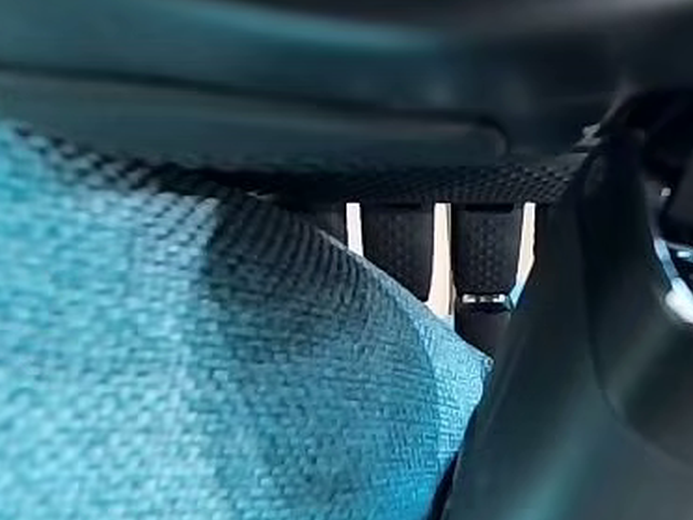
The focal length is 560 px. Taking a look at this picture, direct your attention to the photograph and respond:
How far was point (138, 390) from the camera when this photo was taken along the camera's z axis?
2.95 inches

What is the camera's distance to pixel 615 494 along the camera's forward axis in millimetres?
61

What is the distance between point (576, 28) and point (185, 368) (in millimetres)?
60

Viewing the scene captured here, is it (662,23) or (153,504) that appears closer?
(662,23)

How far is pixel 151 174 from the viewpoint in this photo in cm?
7.5

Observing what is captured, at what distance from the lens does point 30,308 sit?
0.234ft

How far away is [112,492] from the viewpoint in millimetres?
73

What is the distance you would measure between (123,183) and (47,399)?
2.6cm

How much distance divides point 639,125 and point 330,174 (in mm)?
43

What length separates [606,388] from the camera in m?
0.06

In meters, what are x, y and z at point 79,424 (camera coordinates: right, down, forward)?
(-0.030, 0.019, 0.073)

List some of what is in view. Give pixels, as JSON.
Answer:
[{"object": "teal cloth", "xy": [101, 427]}]

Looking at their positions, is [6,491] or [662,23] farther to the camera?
[6,491]

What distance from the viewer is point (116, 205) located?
7.5 cm

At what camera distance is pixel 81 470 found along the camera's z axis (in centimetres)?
7.2

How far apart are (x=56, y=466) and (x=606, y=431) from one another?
62 millimetres

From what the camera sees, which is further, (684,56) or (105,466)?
(105,466)

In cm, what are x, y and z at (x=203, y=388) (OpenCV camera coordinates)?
(-1.7, 1.6, 7.7)
